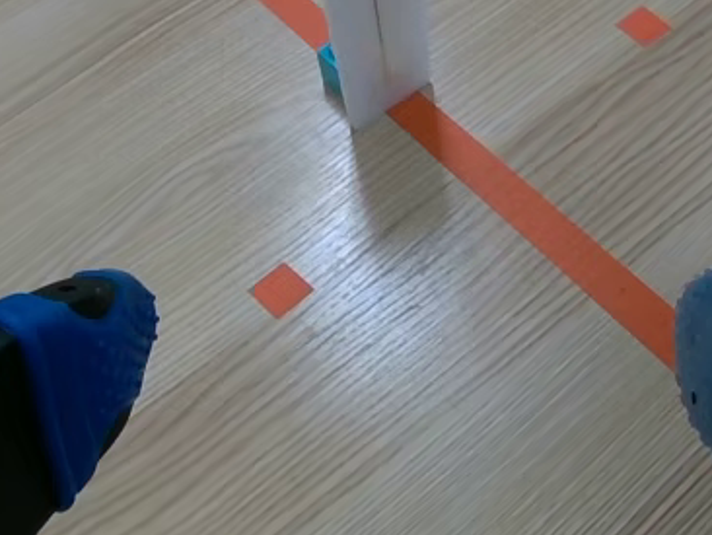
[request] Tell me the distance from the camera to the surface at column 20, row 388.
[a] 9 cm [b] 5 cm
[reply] [a]
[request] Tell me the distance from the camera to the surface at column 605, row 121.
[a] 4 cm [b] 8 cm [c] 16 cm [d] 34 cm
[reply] [d]
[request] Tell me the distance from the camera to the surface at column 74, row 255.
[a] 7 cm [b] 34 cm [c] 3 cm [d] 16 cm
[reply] [b]
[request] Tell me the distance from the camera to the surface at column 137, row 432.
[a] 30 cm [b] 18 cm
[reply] [a]
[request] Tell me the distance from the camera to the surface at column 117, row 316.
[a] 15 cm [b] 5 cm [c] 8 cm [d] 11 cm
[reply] [d]
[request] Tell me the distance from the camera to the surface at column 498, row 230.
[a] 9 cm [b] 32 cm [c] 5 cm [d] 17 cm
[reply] [b]
